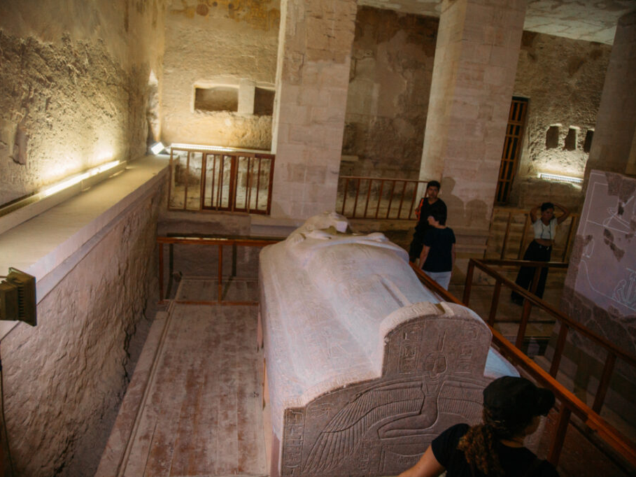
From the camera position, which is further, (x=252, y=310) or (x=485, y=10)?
(x=485, y=10)

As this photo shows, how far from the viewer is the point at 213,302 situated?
4.98 meters

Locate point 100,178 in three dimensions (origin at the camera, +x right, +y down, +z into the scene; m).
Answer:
(-2.25, -0.62, 4.42)

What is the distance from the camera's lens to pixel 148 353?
396 cm

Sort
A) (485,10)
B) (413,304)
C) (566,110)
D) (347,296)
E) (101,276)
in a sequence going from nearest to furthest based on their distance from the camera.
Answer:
1. (413,304)
2. (347,296)
3. (101,276)
4. (485,10)
5. (566,110)

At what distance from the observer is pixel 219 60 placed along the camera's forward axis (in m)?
8.53

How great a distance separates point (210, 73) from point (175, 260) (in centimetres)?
441

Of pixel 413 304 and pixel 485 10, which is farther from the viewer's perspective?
pixel 485 10

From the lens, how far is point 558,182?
10.2m

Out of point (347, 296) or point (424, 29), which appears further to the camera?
point (424, 29)

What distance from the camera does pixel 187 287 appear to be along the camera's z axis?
18.4ft

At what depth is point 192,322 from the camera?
4517mm

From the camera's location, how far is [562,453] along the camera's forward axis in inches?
121

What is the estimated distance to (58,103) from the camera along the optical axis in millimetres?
3372

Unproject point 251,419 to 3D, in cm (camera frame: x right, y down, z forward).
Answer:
(-50, 134, 321)

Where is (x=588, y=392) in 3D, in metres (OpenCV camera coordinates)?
(2.53, 1.44, 4.15)

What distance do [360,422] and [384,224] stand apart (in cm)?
479

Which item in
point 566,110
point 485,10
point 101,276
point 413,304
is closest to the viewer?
point 413,304

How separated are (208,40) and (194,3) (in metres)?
0.67

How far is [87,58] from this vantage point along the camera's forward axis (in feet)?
13.1

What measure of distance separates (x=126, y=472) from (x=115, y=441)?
0.39 m

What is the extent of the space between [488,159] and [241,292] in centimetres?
420

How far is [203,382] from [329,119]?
391 centimetres
